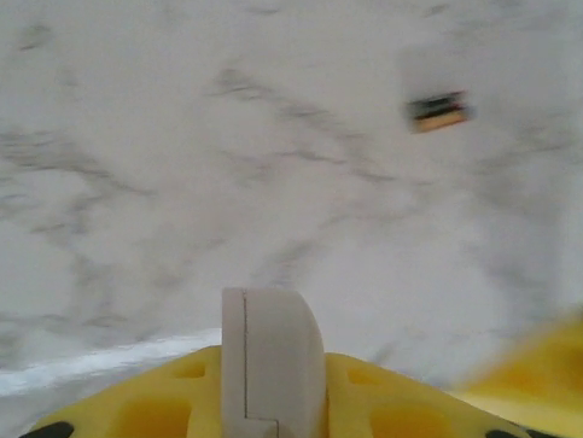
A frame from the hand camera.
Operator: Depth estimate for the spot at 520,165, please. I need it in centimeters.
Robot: 35.8cm
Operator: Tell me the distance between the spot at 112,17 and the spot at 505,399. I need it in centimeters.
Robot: 20.1cm
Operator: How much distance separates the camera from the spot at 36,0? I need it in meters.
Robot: 0.185m
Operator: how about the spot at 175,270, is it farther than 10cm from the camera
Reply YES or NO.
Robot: YES
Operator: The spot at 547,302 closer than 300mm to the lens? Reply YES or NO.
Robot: NO
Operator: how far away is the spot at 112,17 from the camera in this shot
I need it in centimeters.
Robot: 20.0cm
